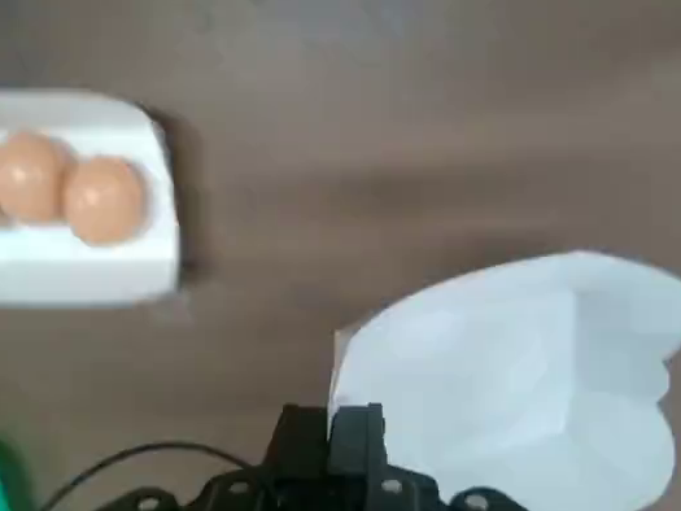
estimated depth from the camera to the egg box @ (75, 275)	0.34 metres
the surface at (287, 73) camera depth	0.31 metres
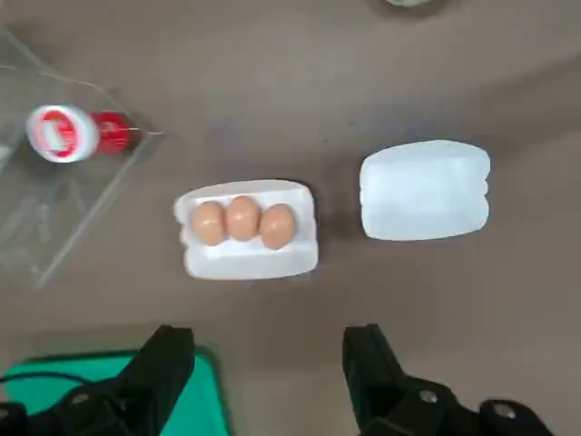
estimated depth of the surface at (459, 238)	0.46 metres
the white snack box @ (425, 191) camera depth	0.44 metres
